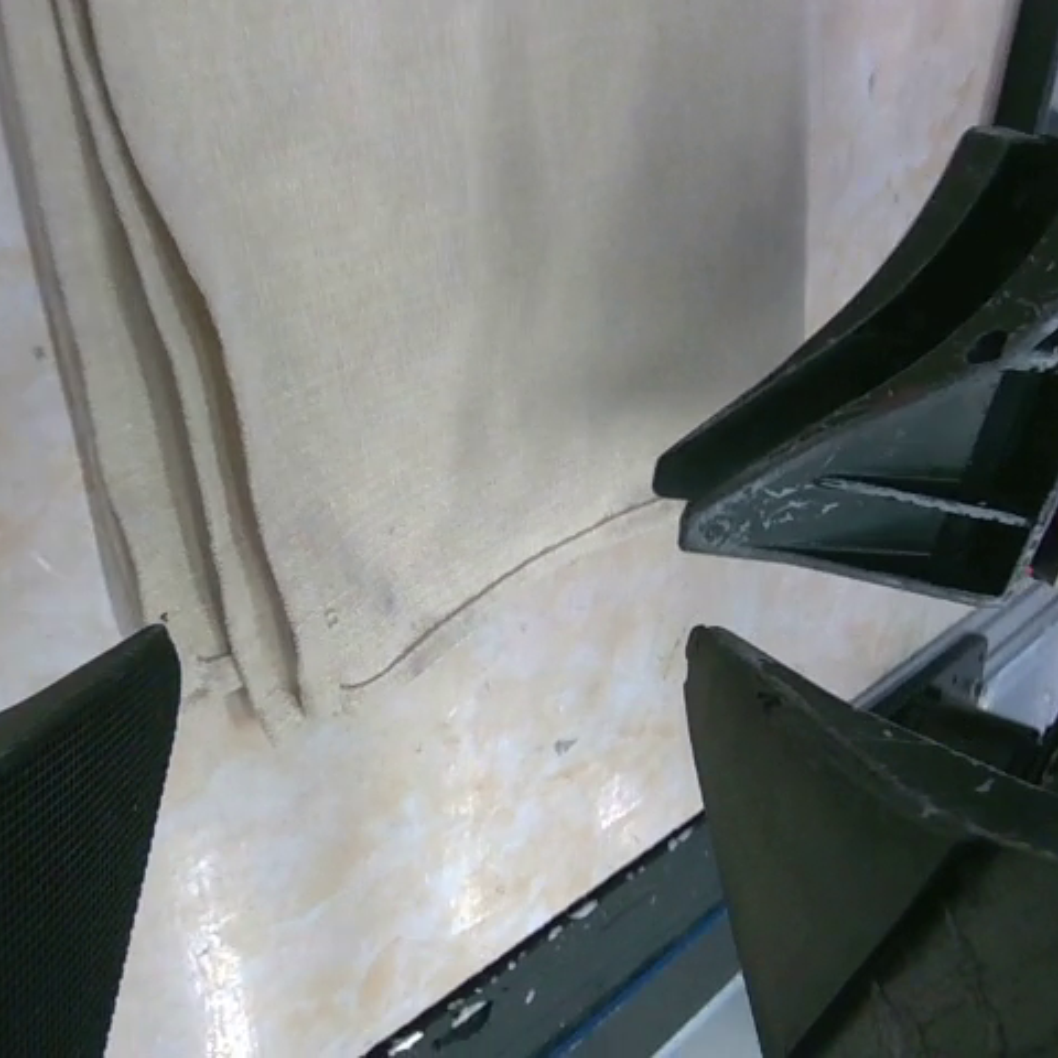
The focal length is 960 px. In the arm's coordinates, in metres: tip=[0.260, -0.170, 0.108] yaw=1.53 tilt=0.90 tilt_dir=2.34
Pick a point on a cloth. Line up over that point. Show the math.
Cloth: pixel (419, 221)
Where the gripper would land: (164, 531)
Error right in the image ~ 0.073 m
Error up in the image ~ 0.070 m
Image right, in the arm's axes = (cos(yaw), sin(yaw)) = (cos(1.53), sin(1.53)) = (0.041, 0.999)
Image up, in the arm's axes = (-sin(yaw), cos(yaw)) = (-0.999, 0.041)
Move = error right * image right + error up * image up = 0.073 * (0.041, 0.999) + 0.070 * (-0.999, 0.041) = (-0.067, 0.076) m
Goal = tip + move = (0.260, -0.170) + (-0.067, 0.076) = (0.193, -0.094) m
Length of the move = sqrt((-0.067)**2 + 0.076**2) = 0.101 m
Lined up before moving (within 0.02 m)? 0.101 >= 0.02, so no
